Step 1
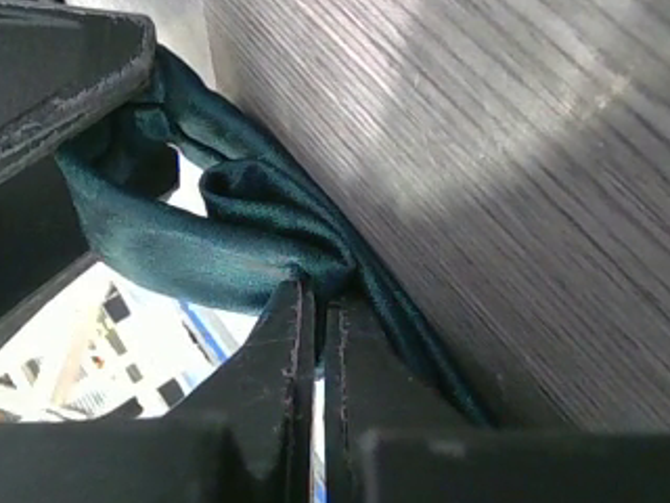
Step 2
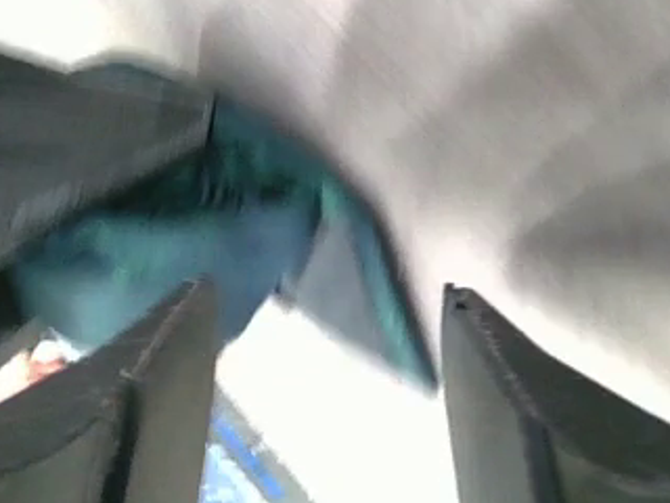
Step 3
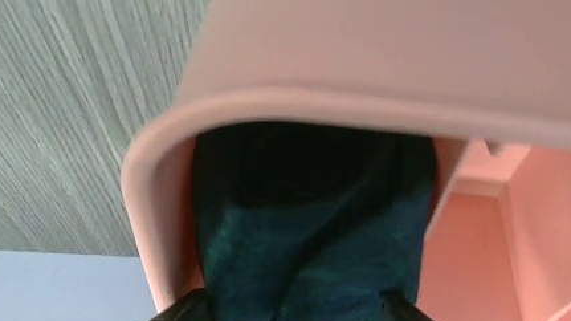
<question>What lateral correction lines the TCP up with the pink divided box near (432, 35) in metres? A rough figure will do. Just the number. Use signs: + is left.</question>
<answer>-0.02</answer>
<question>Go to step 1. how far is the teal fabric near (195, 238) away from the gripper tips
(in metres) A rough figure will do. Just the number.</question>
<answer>0.03</answer>
